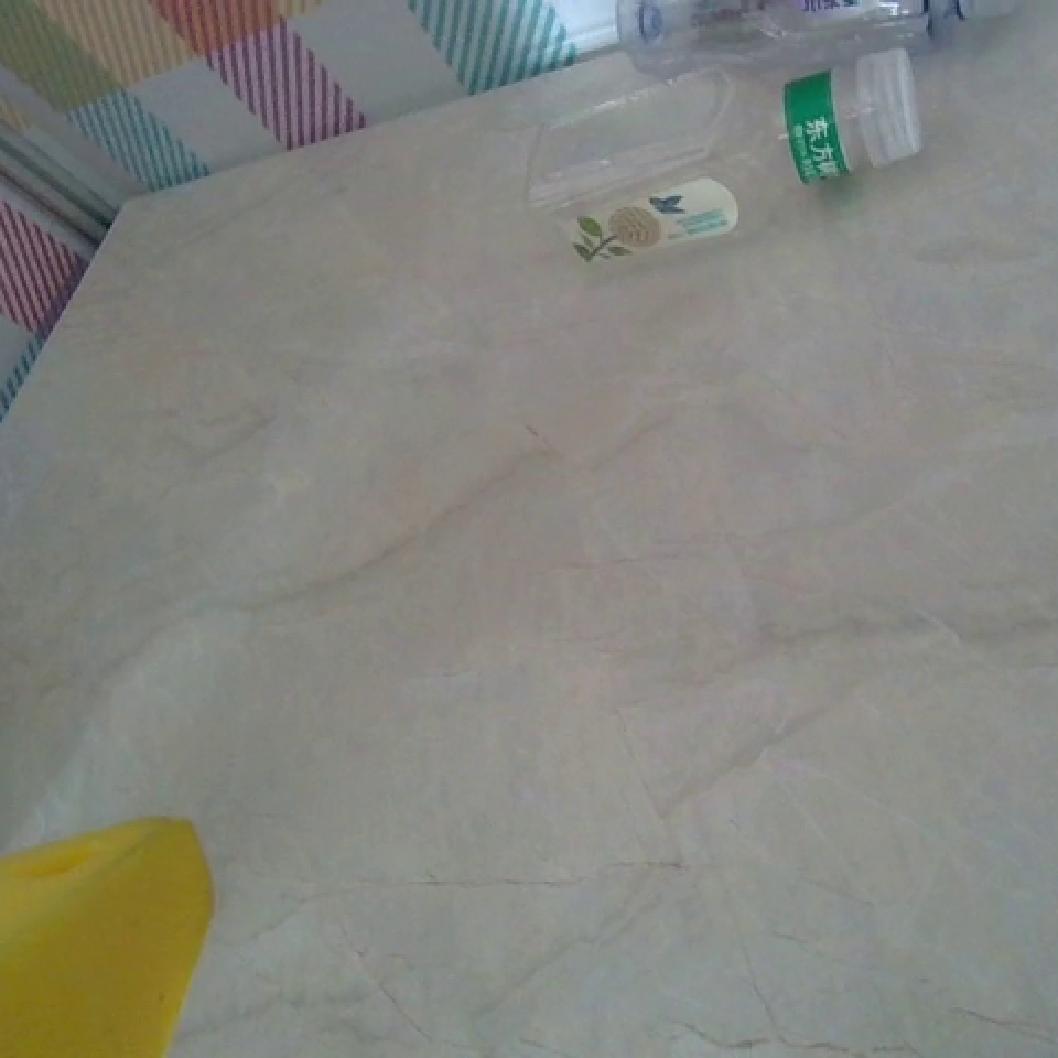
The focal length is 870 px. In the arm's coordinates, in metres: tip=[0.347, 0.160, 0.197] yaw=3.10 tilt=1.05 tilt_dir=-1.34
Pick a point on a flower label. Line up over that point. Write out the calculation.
Flower label: pixel (697, 190)
Going straight down, the gripper lands at: (918, 964)
Error right in the image ≈ -0.032 m
Error up in the image ≈ 0.283 m
Image right, in the arm's axes = (cos(yaw), sin(yaw)) = (cos(3.10), sin(3.10)) = (-0.999, 0.042)
Image up, in the arm's axes = (-sin(yaw), cos(yaw)) = (-0.042, -0.999)
Move = error right × image right + error up × image up = -0.032 × (-0.999, 0.042) + 0.283 × (-0.042, -0.999) = (0.020, -0.284) m
New position = tip + move = (0.347, 0.160) + (0.020, -0.284) = (0.367, -0.124) m
Length of the move = √(0.020² + (-0.284)²) = 0.285 m
Already lined up (within 0.02 m)? 0.285 ≥ 0.02, so no
